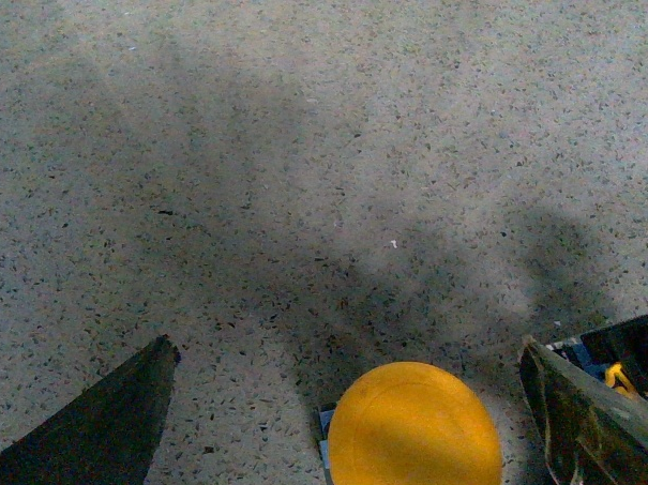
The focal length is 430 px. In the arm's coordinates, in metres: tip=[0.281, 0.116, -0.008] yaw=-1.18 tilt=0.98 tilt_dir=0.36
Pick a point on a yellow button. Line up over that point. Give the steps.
Yellow button: at (415, 439)
Going straight down, the gripper lands at: (316, 398)
Error right in the image ≈ 0.013 m
Error up in the image ≈ -0.019 m
Image right, in the arm's axes = (cos(yaw), sin(yaw)) = (cos(-1.18), sin(-1.18)) = (0.381, -0.925)
Image up, in the arm's axes = (-sin(yaw), cos(yaw)) = (0.925, 0.381)
Move = error right × image right + error up × image up = 0.013 × (0.381, -0.925) + (-0.019) × (0.925, 0.381) = (-0.013, -0.019) m
Target = tip + move = (0.281, 0.116) + (-0.013, -0.019) = (0.268, 0.097) m
Distance to move = √((-0.013)² + (-0.019)²) = 0.023 m
Lined up already (within 0.02 m)? 0.023 ≥ 0.02, so no
